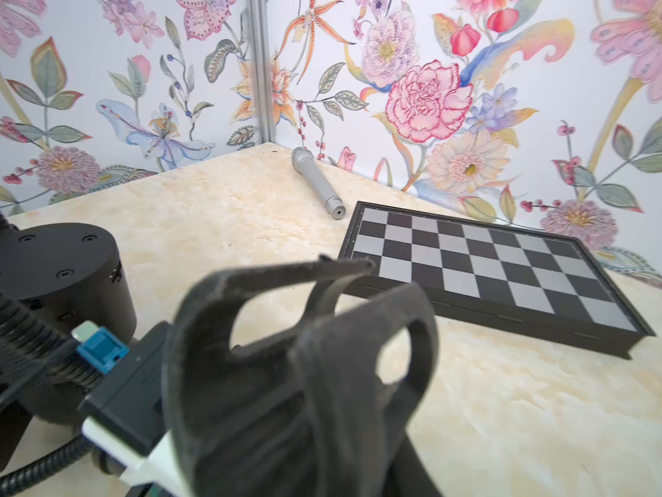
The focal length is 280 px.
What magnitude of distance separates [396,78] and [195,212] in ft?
1.391

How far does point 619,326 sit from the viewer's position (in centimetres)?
28.1

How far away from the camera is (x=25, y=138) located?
448mm

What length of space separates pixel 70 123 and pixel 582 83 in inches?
31.62

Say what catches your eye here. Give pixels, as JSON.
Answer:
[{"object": "black microphone clip", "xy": [312, 336]}]

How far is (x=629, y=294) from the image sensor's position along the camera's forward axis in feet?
1.220

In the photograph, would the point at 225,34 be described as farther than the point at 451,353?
Yes

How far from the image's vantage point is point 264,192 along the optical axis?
529 mm

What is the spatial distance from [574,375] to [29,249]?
439mm

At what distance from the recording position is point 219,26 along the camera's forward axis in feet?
1.962

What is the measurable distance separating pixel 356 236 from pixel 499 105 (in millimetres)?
306

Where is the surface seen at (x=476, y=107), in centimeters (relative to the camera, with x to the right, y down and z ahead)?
(23.8, -21.5, 44.7)

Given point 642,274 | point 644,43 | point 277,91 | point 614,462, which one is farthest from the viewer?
point 277,91

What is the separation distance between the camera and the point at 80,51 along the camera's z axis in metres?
0.456

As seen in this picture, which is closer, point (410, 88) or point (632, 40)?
point (632, 40)

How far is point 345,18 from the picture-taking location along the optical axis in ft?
1.695

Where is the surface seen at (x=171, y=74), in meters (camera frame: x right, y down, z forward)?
(-0.332, -0.337, 0.566)

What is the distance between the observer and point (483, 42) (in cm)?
40.5
